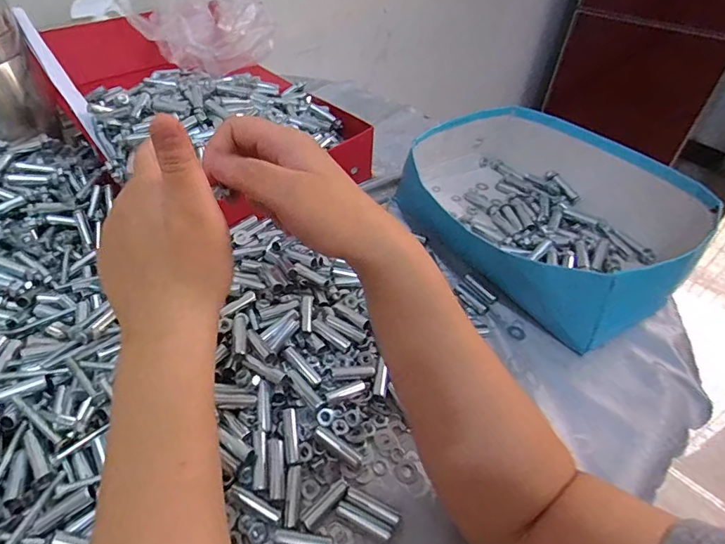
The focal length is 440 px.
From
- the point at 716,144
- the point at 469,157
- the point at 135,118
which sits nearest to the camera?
the point at 135,118

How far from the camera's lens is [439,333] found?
25.8 centimetres

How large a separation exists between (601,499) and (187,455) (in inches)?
8.70

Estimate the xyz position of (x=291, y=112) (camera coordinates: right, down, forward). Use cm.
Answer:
(-9.9, -22.1, 58.2)

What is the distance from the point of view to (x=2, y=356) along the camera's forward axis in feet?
1.15

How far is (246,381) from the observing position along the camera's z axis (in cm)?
35.9

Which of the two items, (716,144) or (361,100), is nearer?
(361,100)

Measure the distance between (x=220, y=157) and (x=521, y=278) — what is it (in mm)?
297

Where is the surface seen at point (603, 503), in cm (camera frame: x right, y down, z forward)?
(12.7, 12.2, 26.3)

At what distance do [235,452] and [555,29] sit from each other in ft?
6.52

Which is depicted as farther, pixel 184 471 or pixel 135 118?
pixel 135 118

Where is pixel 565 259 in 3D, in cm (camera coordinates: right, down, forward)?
(21.2, -1.6, 49.0)

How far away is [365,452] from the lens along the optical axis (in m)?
0.36

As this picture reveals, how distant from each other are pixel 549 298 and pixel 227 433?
0.30m

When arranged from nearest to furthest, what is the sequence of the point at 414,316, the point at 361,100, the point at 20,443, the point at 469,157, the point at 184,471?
the point at 184,471, the point at 414,316, the point at 20,443, the point at 469,157, the point at 361,100

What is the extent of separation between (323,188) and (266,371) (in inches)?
7.67

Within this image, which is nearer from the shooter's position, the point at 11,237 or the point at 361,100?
the point at 11,237

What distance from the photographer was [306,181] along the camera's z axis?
0.712 ft

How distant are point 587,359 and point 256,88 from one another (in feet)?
1.68

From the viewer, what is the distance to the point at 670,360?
17.51 inches

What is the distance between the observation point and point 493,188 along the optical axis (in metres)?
0.62

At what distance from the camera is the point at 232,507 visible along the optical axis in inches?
12.50

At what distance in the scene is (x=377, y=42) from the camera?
1189 mm
